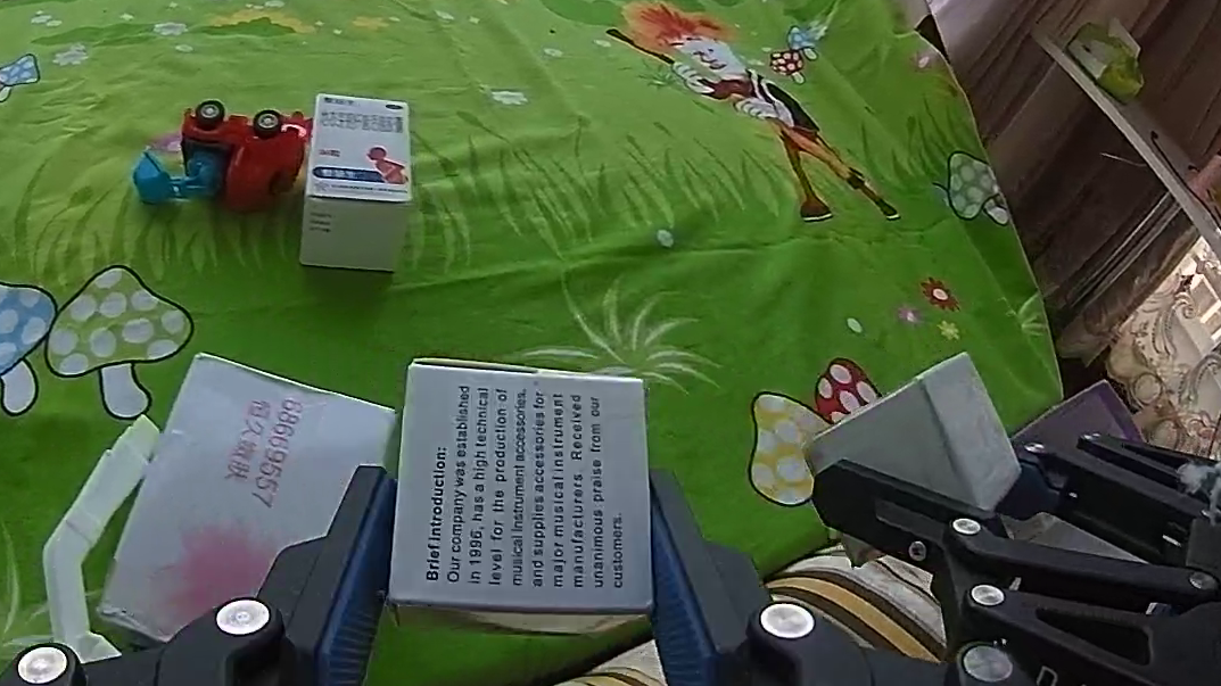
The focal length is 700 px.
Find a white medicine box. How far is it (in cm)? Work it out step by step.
Pixel: (359, 187)
Edge pixels: (305, 179), (411, 188)
Apparent size = √((411 − 305)² + (188 − 179)²) = 106 px
Actual size ≈ 4.1 cm
Depth = focal length × actual size ÷ apparent size = 700 × 4.1 ÷ 106 = 27.1 cm
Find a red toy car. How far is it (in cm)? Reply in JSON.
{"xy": [245, 153], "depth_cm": 27.2}
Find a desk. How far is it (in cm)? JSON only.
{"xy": [637, 221], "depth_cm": 35.5}
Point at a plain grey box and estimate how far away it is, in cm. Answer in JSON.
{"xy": [916, 448], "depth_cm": 15.1}
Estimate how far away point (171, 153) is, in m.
0.298
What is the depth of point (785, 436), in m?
0.293
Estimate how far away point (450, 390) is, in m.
0.113
